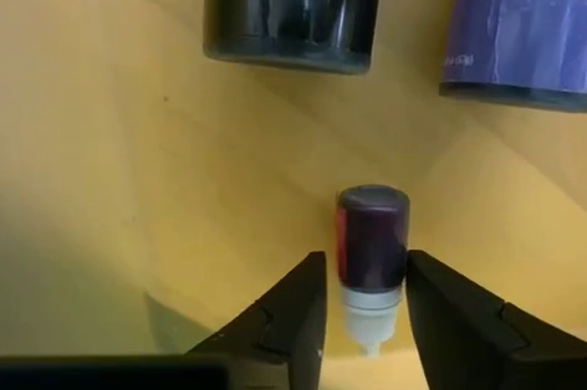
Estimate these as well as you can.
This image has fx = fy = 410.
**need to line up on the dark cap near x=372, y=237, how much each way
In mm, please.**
2mm left, 14mm up.

